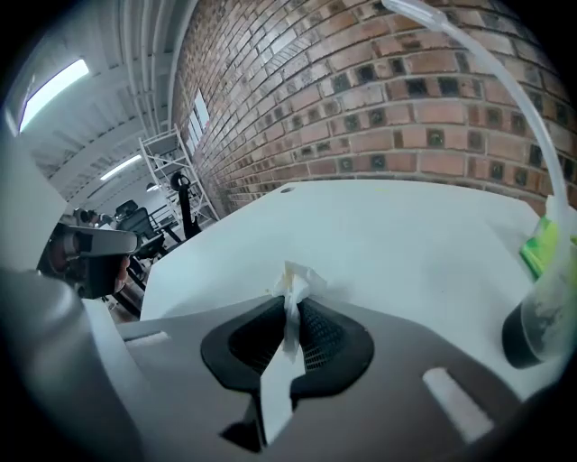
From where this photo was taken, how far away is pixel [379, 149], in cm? 29.4 cm
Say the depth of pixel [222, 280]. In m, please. 0.190 m
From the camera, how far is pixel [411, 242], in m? 0.140 m
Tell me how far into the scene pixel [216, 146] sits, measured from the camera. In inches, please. 35.6 in
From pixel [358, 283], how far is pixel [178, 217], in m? 2.679 m
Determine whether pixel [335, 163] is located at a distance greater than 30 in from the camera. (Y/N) N
